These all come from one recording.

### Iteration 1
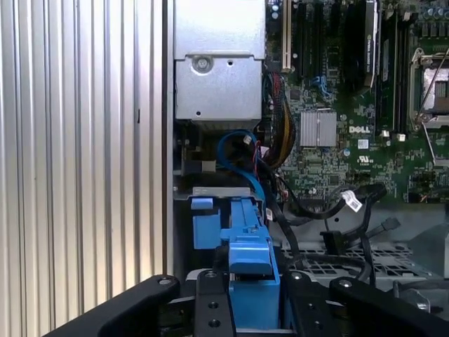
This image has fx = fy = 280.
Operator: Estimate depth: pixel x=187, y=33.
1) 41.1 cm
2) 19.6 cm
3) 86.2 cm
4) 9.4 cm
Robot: 2

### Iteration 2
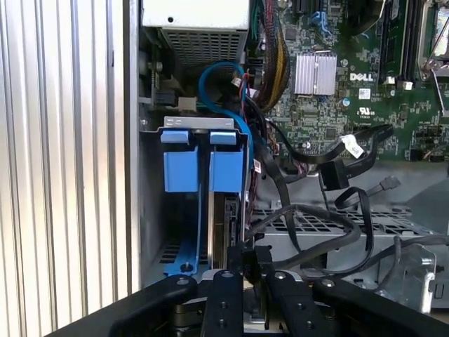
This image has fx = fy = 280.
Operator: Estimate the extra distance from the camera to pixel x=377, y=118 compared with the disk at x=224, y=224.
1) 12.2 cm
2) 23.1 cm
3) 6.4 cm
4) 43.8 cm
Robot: 1
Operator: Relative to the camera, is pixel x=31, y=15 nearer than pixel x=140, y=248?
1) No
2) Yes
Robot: 1
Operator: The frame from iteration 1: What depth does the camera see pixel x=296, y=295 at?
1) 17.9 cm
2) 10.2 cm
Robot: 2
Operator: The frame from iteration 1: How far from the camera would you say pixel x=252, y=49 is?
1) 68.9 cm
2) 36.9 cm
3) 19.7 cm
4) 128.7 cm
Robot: 3

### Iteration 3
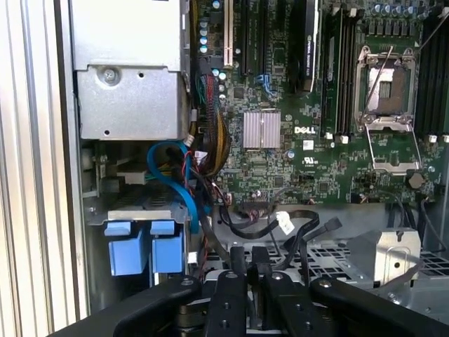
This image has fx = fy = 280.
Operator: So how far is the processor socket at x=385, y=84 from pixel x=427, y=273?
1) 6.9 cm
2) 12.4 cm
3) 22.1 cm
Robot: 3
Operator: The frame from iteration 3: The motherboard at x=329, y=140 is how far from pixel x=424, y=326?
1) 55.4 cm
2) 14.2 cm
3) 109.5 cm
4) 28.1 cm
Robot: 4
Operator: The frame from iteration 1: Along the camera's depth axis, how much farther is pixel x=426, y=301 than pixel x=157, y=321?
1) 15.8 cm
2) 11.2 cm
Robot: 2
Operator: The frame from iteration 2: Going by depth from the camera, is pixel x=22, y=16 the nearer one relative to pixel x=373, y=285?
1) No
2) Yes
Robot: 1
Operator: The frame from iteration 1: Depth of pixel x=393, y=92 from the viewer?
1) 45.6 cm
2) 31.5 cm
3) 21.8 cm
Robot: 2
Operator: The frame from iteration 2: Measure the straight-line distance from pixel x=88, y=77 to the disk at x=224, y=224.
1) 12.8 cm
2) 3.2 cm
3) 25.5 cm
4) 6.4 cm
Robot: 3
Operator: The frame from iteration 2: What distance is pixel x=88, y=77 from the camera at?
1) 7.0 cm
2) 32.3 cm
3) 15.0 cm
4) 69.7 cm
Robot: 2
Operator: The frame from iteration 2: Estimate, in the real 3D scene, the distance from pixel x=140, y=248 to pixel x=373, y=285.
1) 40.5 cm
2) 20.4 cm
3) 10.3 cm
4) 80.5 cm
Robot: 2
